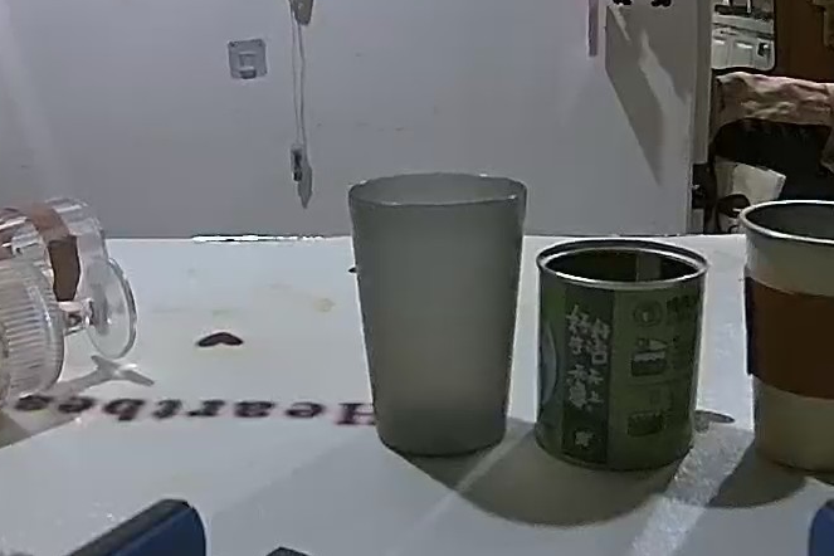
> Taking x as the pixel column, increasing rightward, which object would argmax over x return: the frosted grey tumbler or the brown-sleeved paper cup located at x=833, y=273?
The brown-sleeved paper cup.
> If arms enter from the left and right edges of the photo and the nearer arm always does the grasp, should the left arm take the green tin located at x=617, y=302?
No.
> Which side of the frosted grey tumbler, right or left from the camera's view, can a gripper come in from sideways with no risk of bumping the brown-sleeved paper cup?
Left.
> Does the left half of the photo contain less or more of the green tin located at x=617, y=302 than the right half?
Less.
